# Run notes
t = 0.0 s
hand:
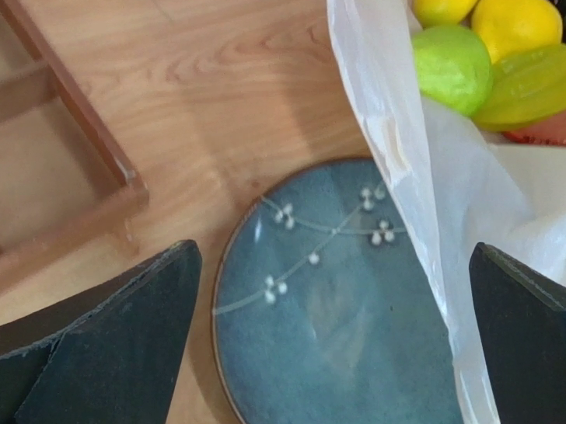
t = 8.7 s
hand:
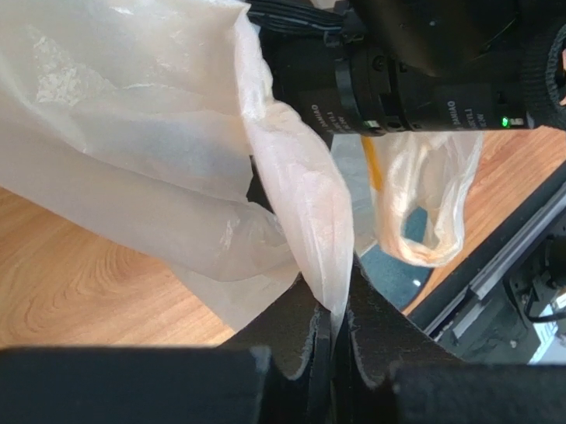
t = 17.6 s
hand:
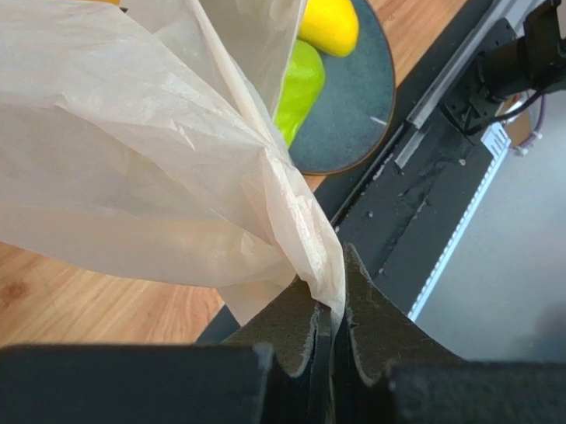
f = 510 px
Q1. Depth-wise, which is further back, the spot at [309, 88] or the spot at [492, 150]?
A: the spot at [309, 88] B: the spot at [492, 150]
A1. B

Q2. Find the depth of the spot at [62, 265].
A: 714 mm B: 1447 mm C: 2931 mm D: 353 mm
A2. D

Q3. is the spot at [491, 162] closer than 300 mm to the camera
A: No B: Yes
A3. A

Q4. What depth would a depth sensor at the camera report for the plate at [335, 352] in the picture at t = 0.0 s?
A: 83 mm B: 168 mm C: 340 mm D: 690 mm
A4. C

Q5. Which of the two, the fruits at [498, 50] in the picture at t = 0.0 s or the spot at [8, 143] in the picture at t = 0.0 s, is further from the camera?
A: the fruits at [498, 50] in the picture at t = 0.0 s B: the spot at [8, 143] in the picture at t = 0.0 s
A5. A

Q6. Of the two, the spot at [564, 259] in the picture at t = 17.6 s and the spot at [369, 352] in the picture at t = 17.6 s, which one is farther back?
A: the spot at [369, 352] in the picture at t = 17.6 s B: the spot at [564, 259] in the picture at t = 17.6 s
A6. B

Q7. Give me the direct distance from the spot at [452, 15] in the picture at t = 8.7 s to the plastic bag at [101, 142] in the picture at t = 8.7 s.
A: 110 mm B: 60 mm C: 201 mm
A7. A

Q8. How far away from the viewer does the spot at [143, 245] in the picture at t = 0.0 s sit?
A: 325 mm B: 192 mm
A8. A

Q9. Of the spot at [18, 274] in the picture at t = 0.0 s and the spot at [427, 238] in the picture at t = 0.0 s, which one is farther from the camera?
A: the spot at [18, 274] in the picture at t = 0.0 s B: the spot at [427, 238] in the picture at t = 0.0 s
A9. A

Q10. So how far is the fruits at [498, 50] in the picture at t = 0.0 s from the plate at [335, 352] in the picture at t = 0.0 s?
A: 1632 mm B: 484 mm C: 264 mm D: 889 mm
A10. C

